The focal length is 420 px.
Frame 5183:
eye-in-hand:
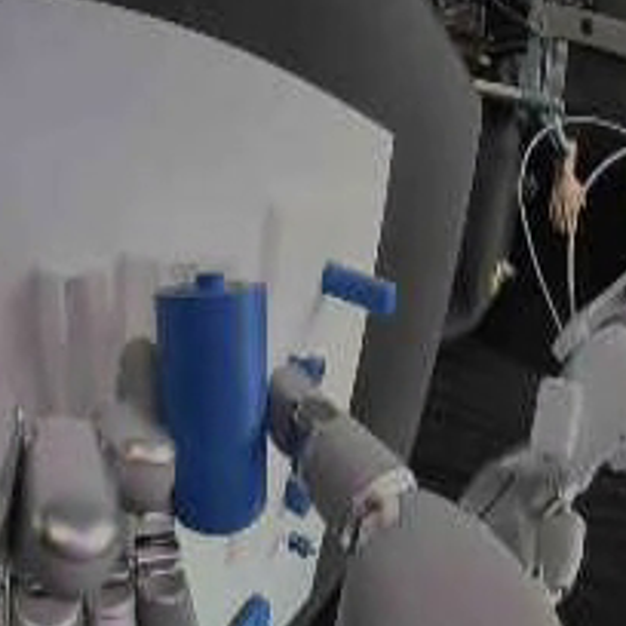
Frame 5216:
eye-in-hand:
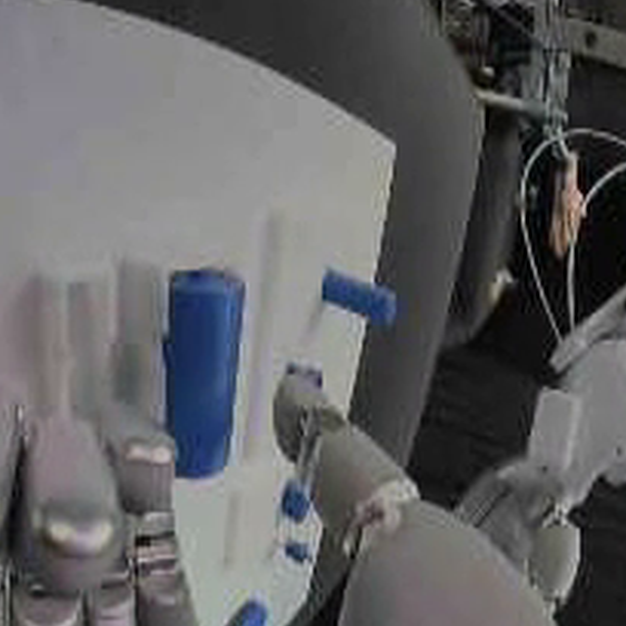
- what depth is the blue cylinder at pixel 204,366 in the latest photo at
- approximately 0.134 m
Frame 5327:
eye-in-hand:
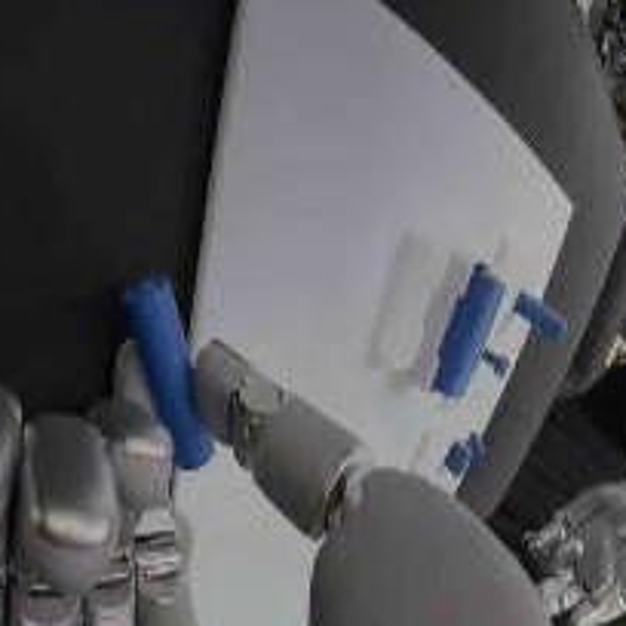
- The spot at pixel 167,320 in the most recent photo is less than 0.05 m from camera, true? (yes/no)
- no
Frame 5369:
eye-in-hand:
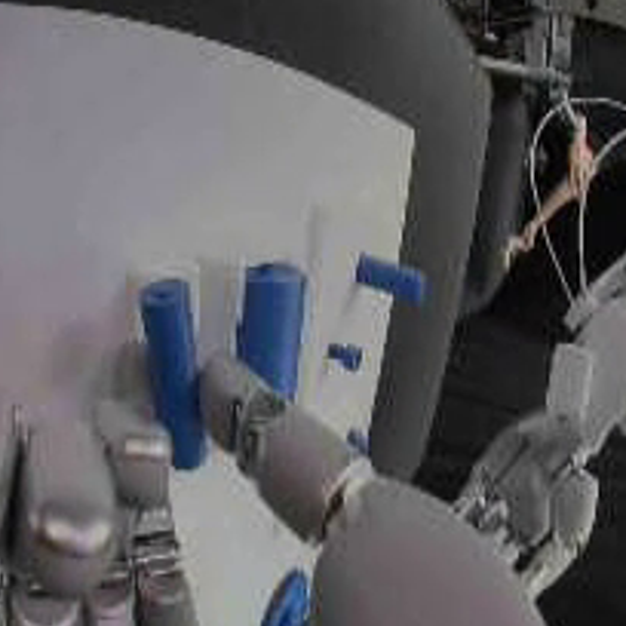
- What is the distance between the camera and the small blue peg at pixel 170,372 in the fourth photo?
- approximately 0.128 m
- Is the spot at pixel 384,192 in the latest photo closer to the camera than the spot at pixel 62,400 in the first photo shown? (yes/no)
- no
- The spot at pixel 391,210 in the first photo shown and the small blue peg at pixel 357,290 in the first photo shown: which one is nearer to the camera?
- the small blue peg at pixel 357,290 in the first photo shown
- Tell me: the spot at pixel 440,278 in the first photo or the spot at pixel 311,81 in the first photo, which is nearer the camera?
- the spot at pixel 311,81 in the first photo
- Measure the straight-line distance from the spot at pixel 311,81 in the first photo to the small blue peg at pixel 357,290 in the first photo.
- approximately 0.094 m
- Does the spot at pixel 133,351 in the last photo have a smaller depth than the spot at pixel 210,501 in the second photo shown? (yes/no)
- yes
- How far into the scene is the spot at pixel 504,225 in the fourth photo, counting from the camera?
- approximately 1.552 m
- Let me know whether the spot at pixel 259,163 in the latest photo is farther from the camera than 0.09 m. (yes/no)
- yes
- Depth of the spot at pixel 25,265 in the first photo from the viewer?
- approximately 0.100 m
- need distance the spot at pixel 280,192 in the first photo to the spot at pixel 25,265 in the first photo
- approximately 0.127 m
